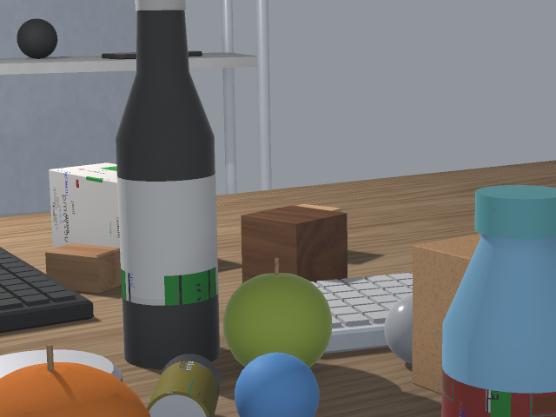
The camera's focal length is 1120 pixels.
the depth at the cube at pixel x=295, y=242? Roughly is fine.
830 millimeters
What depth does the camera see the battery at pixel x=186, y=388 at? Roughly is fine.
546 millimeters
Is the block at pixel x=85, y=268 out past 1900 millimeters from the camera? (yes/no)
No
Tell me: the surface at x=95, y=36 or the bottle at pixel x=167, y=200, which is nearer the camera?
The bottle at pixel x=167, y=200
